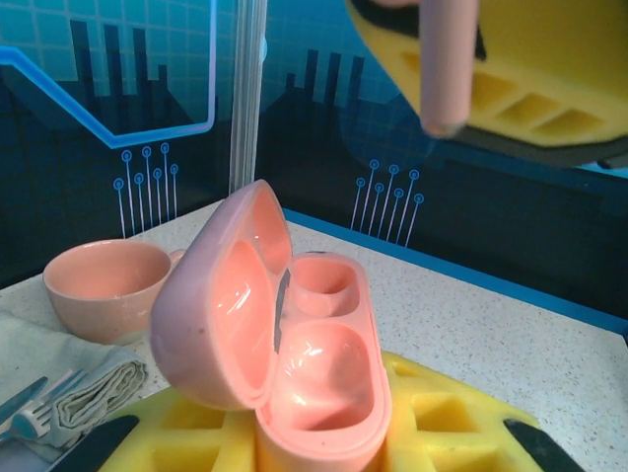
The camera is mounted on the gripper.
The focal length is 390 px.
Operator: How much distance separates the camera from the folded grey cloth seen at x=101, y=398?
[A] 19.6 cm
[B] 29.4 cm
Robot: B
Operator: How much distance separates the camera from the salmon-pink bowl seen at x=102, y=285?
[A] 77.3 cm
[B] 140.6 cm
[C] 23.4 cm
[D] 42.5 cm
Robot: D
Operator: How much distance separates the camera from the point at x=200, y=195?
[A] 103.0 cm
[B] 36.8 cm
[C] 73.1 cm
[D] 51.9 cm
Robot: C
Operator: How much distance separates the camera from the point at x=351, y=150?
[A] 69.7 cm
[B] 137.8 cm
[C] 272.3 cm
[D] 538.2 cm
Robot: A
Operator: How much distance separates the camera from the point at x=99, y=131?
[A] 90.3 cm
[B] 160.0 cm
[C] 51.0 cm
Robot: C
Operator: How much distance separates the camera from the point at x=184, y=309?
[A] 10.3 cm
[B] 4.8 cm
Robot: B
